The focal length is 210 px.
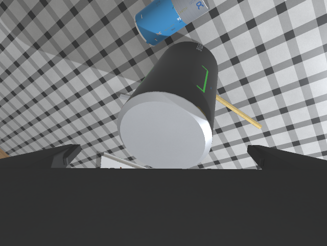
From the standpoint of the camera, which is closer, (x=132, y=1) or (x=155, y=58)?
(x=132, y=1)

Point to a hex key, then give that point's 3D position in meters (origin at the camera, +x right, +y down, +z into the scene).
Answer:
(238, 112), at (0.087, -0.013, 0.244)

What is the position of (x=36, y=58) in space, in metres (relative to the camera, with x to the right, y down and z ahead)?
(-0.166, -0.084, 0.276)

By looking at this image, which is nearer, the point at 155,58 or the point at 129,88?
the point at 155,58

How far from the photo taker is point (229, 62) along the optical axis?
0.22 metres

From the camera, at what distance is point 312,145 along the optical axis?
25.1 cm

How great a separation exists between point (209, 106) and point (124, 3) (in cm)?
14.7

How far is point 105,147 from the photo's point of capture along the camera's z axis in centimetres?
34.3

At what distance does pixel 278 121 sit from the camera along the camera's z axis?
24.4cm

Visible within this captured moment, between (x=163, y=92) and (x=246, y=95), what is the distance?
5.76 inches

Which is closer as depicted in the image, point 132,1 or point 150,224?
point 150,224

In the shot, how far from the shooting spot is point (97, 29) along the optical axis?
23.4 centimetres

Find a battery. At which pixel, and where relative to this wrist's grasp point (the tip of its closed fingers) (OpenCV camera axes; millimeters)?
[167, 18], offset (3, -104, 55)

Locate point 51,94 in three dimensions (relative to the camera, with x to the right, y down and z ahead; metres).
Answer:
(-0.162, -0.042, 0.304)

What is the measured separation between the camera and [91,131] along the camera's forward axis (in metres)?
0.33

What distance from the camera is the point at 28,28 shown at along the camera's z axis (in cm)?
25.3

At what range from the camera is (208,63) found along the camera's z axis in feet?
0.61

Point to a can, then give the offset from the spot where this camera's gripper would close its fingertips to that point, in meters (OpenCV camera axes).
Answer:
[172, 109], offset (0.006, -0.023, 0.000)

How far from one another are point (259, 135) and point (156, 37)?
17.1cm

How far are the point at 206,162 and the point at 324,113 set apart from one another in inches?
6.03
